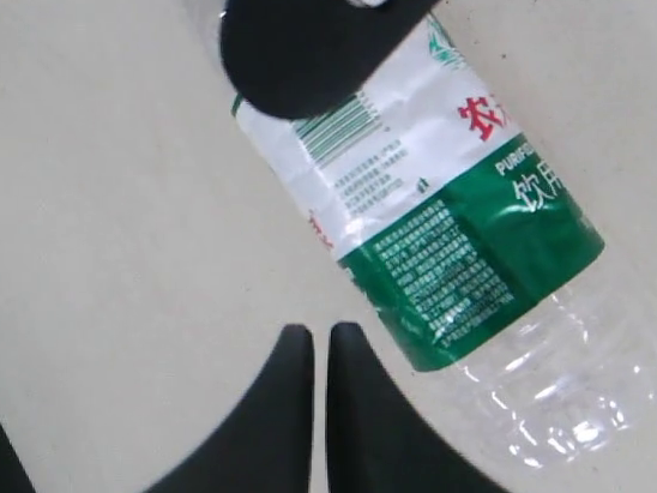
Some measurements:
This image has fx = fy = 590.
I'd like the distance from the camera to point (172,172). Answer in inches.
8.9 inches
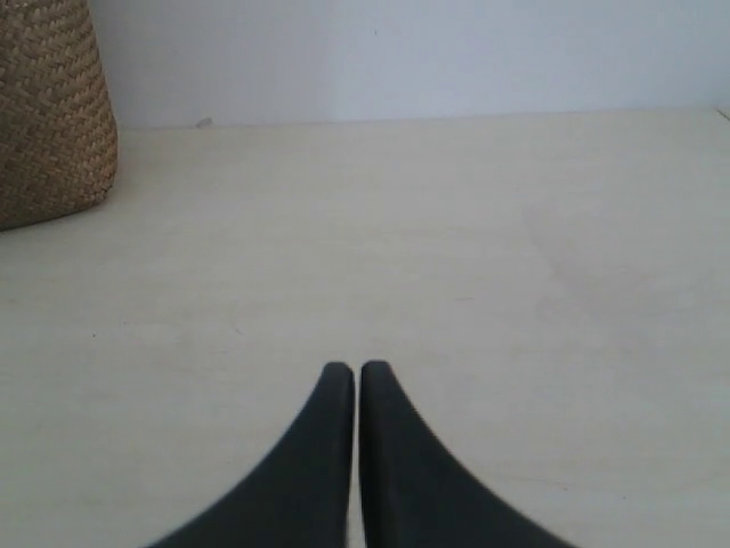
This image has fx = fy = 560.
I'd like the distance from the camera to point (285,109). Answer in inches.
25.5 inches
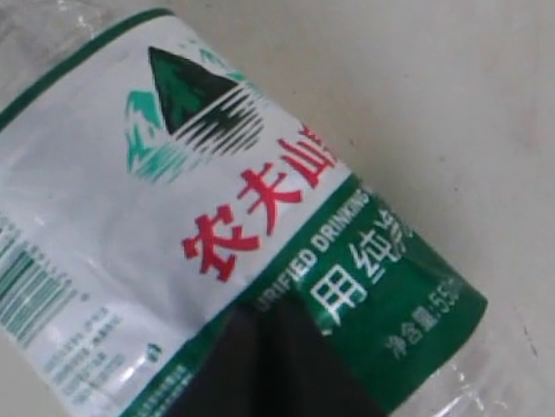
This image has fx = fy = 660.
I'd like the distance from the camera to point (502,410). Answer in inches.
6.2 inches
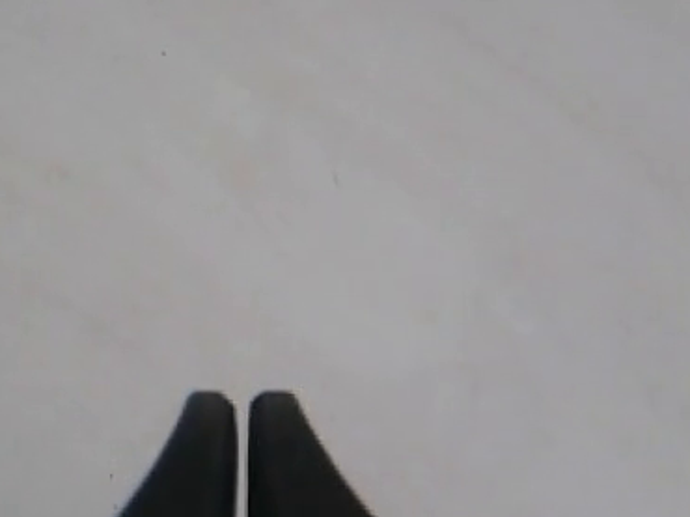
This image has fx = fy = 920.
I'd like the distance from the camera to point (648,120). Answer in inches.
20.0 inches
